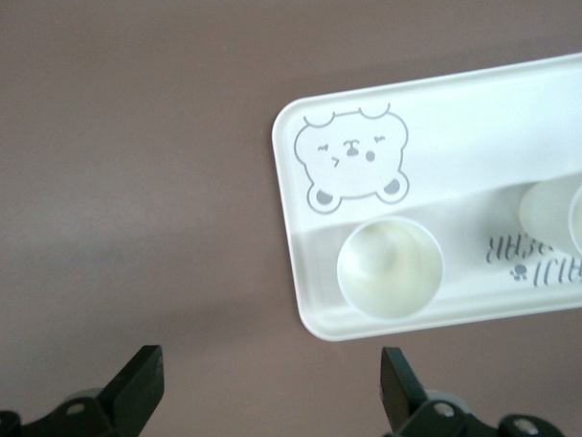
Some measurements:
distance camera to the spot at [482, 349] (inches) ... 13.7
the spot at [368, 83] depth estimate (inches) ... 13.2
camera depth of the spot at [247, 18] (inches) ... 13.2
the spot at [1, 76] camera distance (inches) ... 13.8
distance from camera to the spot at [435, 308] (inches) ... 13.6
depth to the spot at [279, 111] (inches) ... 13.4
